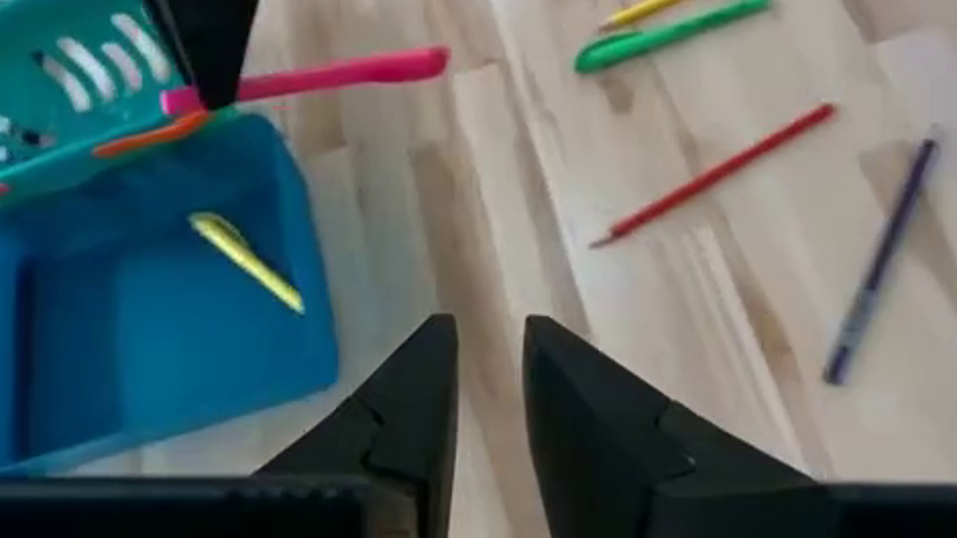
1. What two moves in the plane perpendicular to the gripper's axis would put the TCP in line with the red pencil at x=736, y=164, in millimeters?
Move the gripper 177 mm right and 46 mm down.
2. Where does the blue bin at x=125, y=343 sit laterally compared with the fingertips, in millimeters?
241 mm left, approximately.
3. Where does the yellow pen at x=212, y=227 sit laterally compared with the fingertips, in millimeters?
179 mm left, approximately.
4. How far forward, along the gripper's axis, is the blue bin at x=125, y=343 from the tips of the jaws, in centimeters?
32.7 cm ahead.
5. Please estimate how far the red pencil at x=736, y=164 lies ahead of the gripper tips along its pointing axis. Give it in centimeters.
31.3 cm more.
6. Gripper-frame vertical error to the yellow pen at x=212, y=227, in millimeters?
The TCP, moving up or down in gripper coordinates to center on the yellow pen at x=212, y=227, needs to go 106 mm down.
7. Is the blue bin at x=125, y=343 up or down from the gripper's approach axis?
In the gripper's own frame, pointing straight at the blue bin at x=125, y=343 requires the gripper to move down.
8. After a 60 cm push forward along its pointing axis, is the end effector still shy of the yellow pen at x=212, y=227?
no
